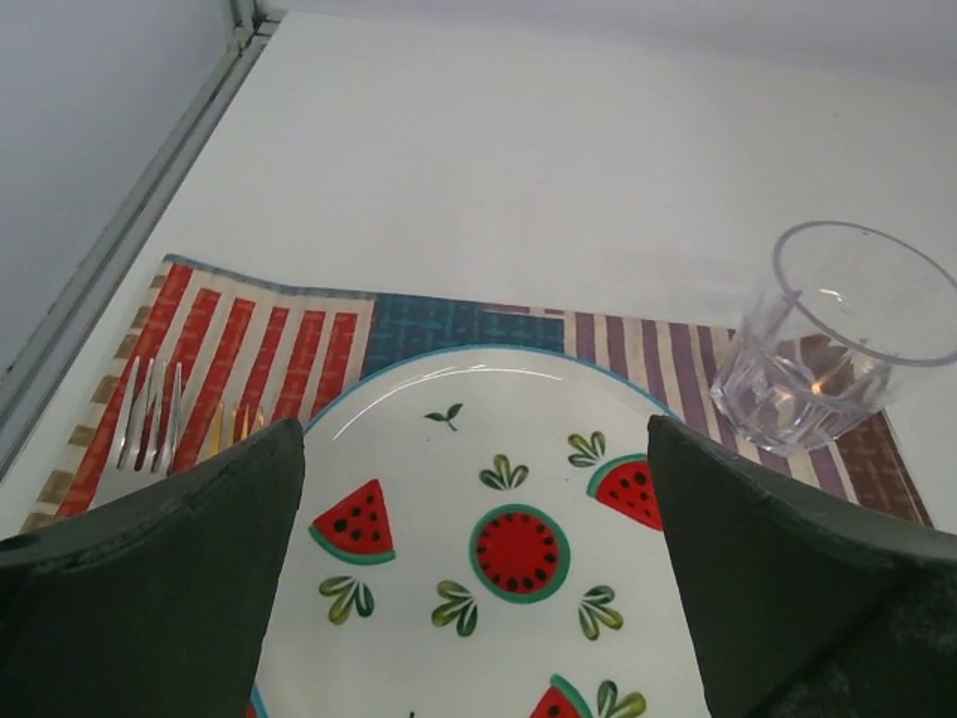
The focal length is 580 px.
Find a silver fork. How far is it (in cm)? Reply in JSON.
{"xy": [121, 479], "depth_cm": 24.6}
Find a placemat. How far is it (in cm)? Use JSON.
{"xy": [257, 343], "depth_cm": 30.2}
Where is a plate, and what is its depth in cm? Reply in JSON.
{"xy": [476, 569], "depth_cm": 23.6}
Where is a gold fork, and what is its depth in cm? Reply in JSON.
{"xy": [241, 415], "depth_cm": 27.6}
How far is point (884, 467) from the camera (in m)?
0.29
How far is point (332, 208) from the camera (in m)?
0.38
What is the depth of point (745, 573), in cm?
9.6
